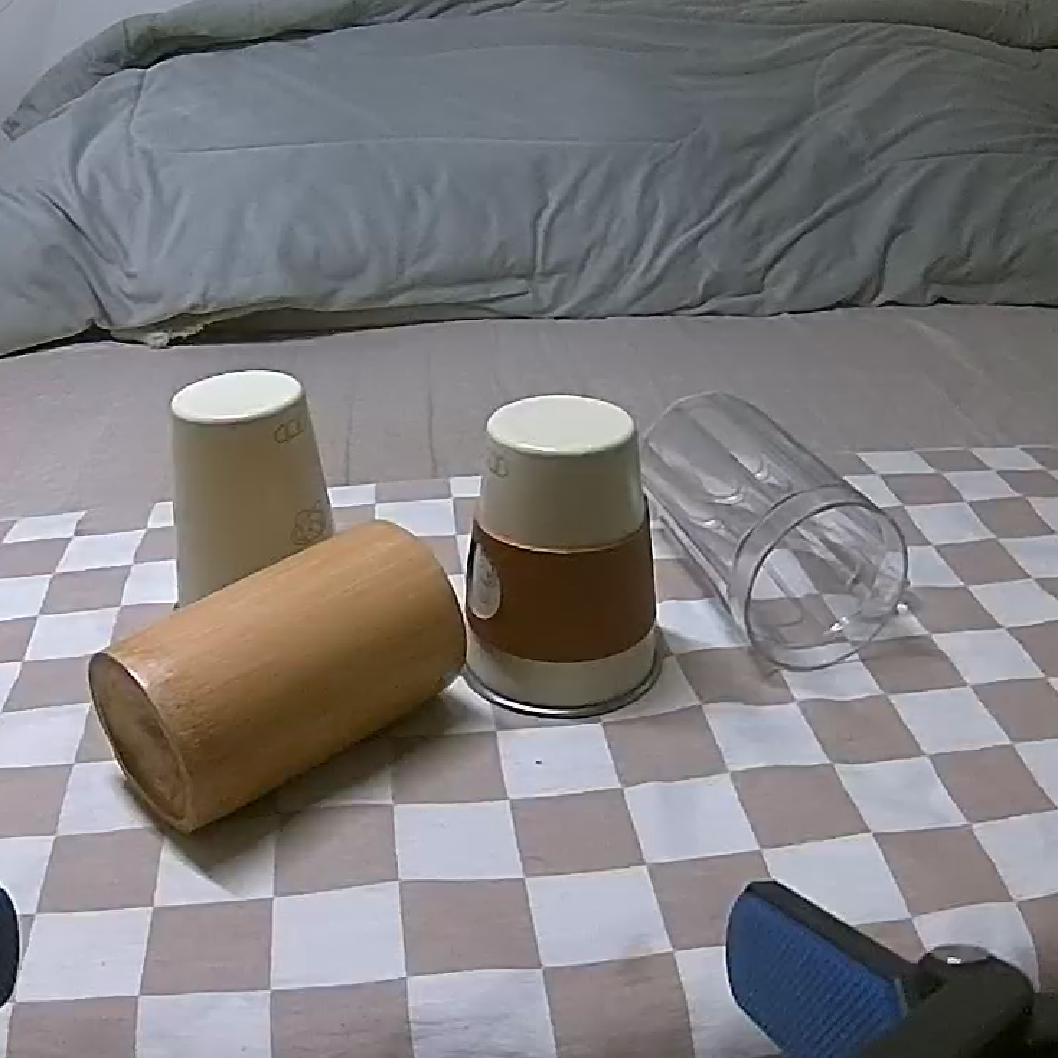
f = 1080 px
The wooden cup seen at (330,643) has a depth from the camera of thirty-six centimetres.
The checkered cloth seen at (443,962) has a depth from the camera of thirty-one centimetres.
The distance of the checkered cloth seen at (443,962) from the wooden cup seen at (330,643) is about eleven centimetres.
